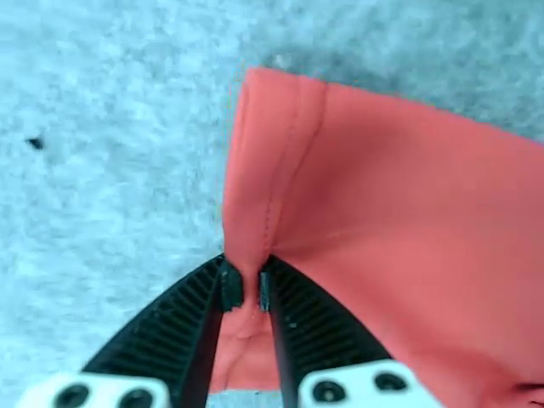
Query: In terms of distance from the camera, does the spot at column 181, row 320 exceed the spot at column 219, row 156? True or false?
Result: False.
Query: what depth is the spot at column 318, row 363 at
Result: 8.2 cm.
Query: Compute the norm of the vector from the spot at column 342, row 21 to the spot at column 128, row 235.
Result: 9.5 cm.
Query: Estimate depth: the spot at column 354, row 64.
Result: 10.0 cm.
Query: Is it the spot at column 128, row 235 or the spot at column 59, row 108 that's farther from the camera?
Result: The spot at column 128, row 235.
